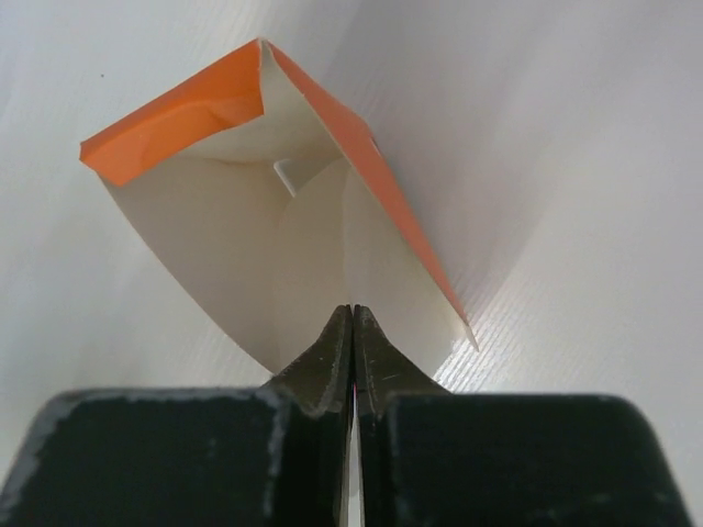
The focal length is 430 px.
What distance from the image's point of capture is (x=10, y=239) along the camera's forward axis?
0.251 metres

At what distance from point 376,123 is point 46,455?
208 mm

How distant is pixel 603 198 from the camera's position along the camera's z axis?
210 millimetres

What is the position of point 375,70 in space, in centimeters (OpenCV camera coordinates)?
(0.9, -9.8, 21.5)

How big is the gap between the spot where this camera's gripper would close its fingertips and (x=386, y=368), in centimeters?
6.1

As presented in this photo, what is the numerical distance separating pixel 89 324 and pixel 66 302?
0.062ft

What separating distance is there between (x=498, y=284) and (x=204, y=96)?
0.172 metres

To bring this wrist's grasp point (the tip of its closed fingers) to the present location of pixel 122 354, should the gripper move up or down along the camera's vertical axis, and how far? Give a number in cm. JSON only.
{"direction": "down", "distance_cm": 3.5}

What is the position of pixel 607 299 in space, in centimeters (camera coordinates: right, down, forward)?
(12.8, 1.7, 21.6)

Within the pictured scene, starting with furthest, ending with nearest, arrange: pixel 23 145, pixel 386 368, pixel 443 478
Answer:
pixel 23 145
pixel 386 368
pixel 443 478

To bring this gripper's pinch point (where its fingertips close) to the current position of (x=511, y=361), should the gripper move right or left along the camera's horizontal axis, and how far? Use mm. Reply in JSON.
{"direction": "right", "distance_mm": 83}

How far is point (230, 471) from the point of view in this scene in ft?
0.098

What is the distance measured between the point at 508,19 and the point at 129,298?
0.822ft

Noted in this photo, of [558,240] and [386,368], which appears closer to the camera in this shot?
[386,368]

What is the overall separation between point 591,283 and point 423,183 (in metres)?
0.099

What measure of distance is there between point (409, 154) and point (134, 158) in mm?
145

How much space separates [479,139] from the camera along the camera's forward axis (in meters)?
0.213

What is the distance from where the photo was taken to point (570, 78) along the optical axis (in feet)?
0.673

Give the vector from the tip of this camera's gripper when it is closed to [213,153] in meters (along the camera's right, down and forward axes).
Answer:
(-0.050, -0.057, 0.003)

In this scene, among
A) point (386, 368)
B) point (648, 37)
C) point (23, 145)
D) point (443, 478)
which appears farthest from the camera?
point (23, 145)

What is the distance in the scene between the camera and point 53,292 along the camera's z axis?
0.829 ft

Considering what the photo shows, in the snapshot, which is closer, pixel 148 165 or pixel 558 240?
pixel 148 165

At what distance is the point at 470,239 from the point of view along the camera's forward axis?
22.0 cm

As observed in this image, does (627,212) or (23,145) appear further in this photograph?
(23,145)

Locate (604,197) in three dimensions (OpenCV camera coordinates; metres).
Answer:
(0.122, -0.034, 0.210)

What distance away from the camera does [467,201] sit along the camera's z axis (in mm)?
218

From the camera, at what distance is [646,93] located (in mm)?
202
